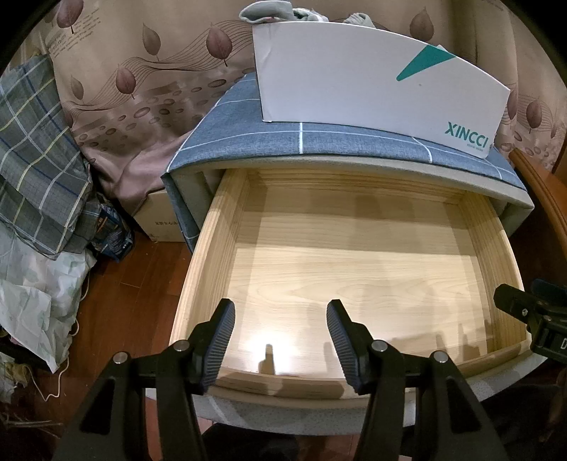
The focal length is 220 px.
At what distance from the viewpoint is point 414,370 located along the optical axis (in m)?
0.062

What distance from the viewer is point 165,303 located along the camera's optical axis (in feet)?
1.915

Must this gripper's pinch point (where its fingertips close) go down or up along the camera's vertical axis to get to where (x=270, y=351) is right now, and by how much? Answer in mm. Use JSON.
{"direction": "down", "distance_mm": 82}

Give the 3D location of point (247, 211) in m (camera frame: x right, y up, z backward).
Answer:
(-0.049, 0.049, -0.325)

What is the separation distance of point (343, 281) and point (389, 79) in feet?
0.767

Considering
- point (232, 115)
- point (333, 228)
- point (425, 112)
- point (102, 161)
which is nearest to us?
point (425, 112)

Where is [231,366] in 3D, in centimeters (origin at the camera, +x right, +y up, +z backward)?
(-5.3, -13.3, -20.7)

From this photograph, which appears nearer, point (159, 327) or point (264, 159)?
point (264, 159)

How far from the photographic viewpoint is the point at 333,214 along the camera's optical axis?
0.314m

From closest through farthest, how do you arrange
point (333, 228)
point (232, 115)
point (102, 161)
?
point (232, 115), point (333, 228), point (102, 161)

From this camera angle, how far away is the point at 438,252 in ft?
0.869

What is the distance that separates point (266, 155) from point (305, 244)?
14.3cm

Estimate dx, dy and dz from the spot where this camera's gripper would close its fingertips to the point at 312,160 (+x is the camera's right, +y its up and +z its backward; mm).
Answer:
(28, 106, -44)

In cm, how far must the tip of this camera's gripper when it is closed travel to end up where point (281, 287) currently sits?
12.8

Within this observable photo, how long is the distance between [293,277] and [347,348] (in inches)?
7.19

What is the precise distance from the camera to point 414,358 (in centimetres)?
6.7

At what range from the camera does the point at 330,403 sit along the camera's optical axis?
0.406ft

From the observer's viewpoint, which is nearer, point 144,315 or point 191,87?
point 191,87

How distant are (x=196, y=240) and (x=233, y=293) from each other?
101 mm

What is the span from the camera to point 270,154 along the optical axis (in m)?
0.174

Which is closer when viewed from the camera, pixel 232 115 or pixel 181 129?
pixel 232 115

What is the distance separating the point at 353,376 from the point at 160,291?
2.234 ft

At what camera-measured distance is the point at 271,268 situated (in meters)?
0.272

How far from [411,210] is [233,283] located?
0.975 ft

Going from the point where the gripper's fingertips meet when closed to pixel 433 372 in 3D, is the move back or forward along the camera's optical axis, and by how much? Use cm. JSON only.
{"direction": "back", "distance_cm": 7.7}

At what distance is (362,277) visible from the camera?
0.843 ft

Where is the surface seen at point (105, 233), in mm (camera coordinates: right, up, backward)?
(-608, 37, -578)
